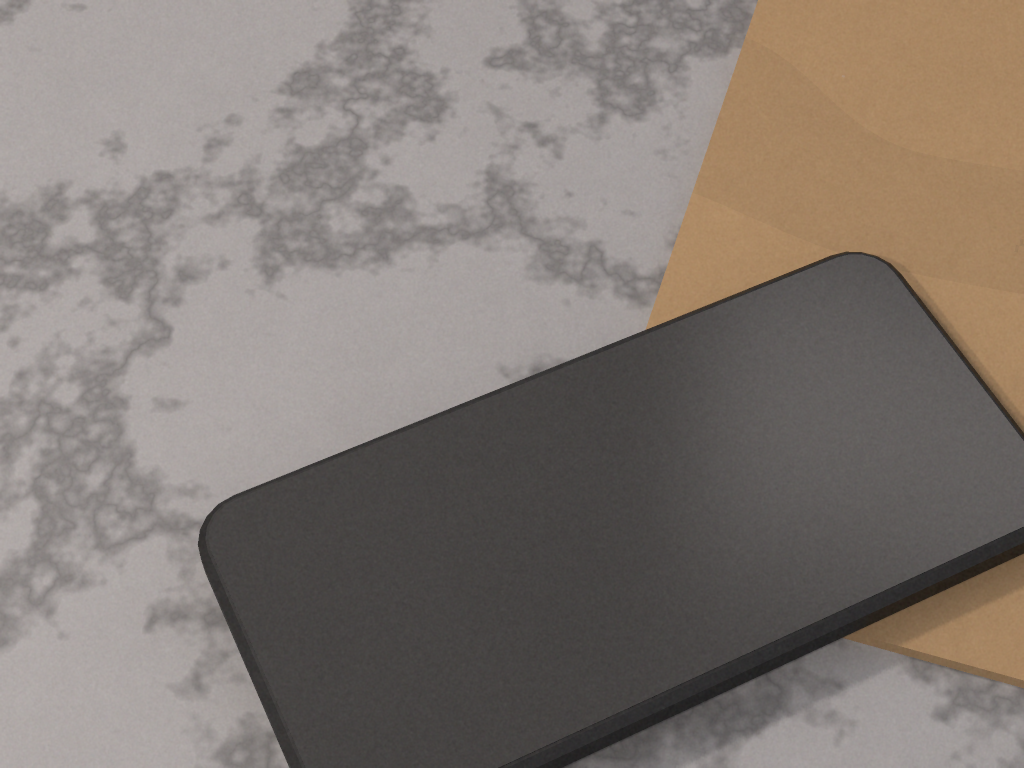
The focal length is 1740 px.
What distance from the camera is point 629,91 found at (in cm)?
37.1

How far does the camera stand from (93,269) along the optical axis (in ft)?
1.131

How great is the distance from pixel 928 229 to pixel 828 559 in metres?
0.084

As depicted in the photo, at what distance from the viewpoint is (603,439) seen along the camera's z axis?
12.15 inches

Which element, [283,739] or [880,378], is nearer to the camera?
[283,739]

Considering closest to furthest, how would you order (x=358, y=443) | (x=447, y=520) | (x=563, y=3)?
(x=447, y=520) < (x=358, y=443) < (x=563, y=3)

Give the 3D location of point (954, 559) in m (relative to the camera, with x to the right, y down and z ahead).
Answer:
(0.075, 0.030, 0.295)

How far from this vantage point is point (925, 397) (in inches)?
12.33

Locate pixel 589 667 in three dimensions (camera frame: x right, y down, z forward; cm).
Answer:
(1.3, 4.6, 28.4)

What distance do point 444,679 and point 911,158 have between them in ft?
0.495

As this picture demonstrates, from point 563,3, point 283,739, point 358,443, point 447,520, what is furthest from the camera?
point 563,3

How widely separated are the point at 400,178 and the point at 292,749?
129 millimetres

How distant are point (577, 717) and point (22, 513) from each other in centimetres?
10.9

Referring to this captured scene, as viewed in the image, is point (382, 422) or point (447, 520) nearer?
point (447, 520)

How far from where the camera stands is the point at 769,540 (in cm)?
29.7

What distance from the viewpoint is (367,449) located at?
308 mm

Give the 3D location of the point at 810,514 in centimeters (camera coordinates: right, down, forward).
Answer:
(5.1, 2.2, 30.0)

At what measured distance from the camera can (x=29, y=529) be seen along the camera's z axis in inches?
12.27

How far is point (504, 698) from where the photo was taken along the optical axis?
0.921ft

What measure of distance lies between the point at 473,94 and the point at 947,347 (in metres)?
0.116

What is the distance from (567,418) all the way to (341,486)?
0.042 meters

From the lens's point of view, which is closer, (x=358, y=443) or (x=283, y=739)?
(x=283, y=739)

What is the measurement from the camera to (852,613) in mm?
290
